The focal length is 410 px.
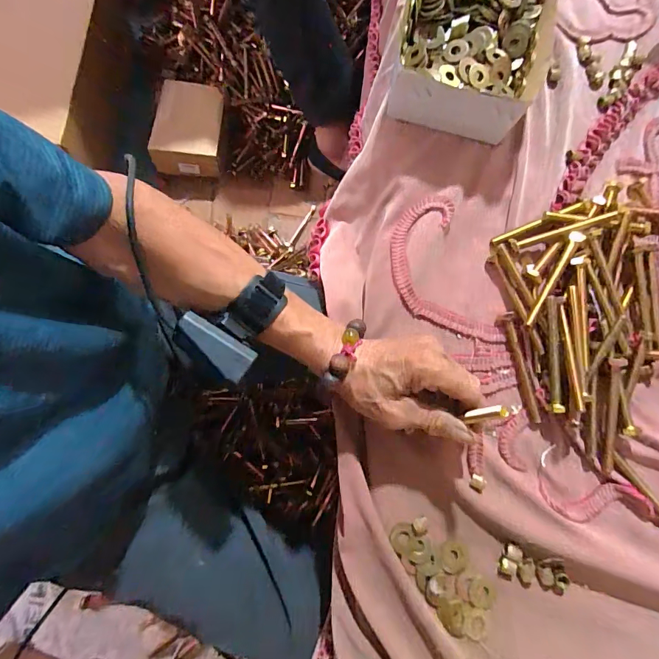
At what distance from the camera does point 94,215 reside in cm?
29.2

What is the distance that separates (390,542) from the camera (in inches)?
14.99

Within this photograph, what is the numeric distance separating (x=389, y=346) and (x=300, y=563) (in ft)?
0.944

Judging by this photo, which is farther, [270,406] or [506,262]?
[270,406]

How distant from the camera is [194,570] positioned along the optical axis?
0.475m

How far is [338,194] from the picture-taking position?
0.480 metres

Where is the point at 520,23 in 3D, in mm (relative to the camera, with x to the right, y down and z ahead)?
(202, -323, 388)

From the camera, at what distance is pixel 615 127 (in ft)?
1.350

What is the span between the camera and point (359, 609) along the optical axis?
1.251ft

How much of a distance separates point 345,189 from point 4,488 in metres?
0.394

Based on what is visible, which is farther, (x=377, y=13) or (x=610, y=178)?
(x=377, y=13)

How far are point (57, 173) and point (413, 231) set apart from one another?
296 mm

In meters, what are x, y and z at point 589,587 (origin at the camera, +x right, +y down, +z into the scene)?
(0.236, 0.229, 0.390)

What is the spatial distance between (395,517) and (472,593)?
0.094 meters

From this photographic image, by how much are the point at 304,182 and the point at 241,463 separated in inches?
22.84

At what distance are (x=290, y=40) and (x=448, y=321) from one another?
32.36 inches

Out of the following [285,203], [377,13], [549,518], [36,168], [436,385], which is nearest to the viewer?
[36,168]

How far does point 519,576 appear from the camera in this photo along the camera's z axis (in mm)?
381

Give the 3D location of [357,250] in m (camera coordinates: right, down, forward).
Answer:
(0.034, -0.096, 0.474)

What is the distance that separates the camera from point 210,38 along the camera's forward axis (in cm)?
79.6

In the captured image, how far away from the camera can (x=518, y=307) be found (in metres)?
0.395

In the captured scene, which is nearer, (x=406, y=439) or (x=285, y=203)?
(x=406, y=439)

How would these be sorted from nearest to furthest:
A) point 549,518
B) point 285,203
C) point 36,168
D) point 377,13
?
1. point 36,168
2. point 549,518
3. point 377,13
4. point 285,203
